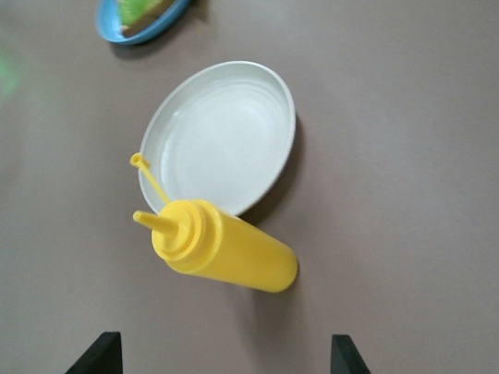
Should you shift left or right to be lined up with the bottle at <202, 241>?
That's left.

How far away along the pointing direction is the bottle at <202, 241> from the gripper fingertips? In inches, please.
Still 1.9in.

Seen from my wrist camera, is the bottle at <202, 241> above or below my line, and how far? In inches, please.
Moving 1.5in up aligns it.

